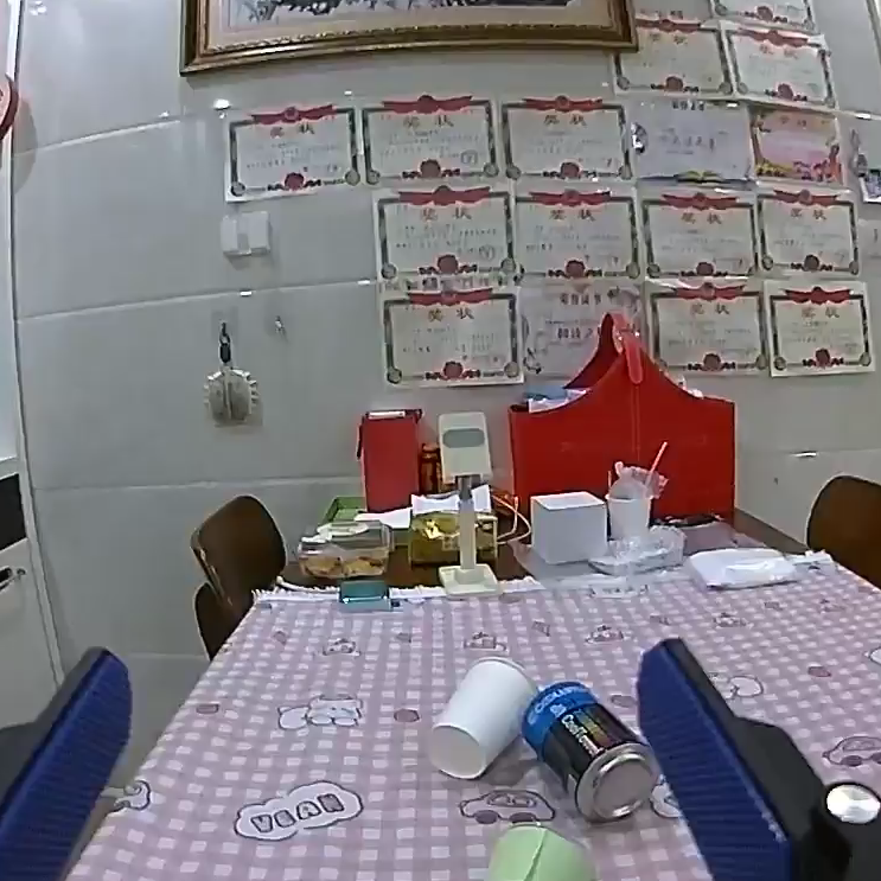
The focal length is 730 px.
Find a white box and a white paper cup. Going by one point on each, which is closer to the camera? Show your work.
White box: pixel (568, 525), depth: about 104.0 cm
White paper cup: pixel (479, 715), depth: about 52.8 cm
Compare the depths: 52.8 < 104.0
Closer to the camera: white paper cup
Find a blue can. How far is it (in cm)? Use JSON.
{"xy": [583, 747], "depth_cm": 45.2}
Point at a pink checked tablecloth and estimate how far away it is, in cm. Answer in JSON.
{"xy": [376, 709], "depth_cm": 64.6}
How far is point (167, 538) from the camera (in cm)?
153.2
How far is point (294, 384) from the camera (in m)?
1.463
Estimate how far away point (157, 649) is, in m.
1.573
